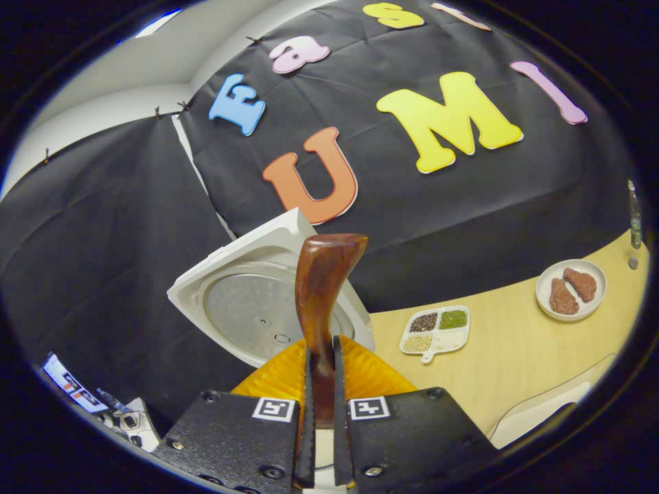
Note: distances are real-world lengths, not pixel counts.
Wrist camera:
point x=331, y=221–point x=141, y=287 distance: 69 cm
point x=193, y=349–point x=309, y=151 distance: 84 cm
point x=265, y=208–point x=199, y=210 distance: 27 cm
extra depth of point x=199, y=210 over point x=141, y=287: 21 cm
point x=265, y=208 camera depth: 74 cm
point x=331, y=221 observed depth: 67 cm
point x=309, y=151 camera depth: 62 cm
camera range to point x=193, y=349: 57 cm
